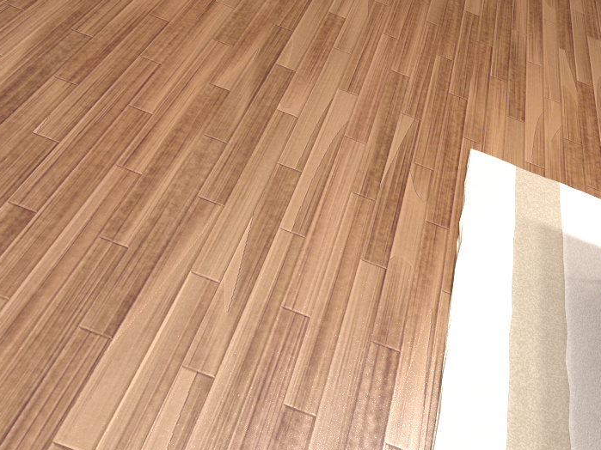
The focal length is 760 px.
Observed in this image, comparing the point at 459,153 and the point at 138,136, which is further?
the point at 459,153

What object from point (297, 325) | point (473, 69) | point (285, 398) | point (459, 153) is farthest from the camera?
point (473, 69)

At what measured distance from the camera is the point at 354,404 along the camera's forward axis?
1882 mm

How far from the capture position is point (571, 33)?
12.9ft

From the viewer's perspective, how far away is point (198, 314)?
1.95 meters

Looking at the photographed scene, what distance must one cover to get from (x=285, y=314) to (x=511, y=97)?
172cm

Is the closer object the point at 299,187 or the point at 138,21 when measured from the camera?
the point at 299,187

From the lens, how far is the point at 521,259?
245 centimetres

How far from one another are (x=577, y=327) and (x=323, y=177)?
914 mm

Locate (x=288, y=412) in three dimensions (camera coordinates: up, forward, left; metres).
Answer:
(-0.44, 1.82, 0.03)

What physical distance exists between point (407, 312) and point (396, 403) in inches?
12.4

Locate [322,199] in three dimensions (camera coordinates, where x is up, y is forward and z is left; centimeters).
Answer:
(8, 240, -7)

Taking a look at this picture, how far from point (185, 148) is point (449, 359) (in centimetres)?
103

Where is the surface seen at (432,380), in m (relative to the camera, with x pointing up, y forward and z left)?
(-0.41, 2.00, -0.34)

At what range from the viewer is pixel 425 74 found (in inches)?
125

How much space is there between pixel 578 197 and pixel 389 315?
3.61ft

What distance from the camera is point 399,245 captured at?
2346 millimetres

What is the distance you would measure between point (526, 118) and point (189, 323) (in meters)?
1.86

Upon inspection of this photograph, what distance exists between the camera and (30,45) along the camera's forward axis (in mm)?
2552

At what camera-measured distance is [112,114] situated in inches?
95.0

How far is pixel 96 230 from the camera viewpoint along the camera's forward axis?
205 centimetres

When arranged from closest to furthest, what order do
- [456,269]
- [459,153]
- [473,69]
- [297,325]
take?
[297,325] → [456,269] → [459,153] → [473,69]

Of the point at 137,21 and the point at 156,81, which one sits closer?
the point at 156,81
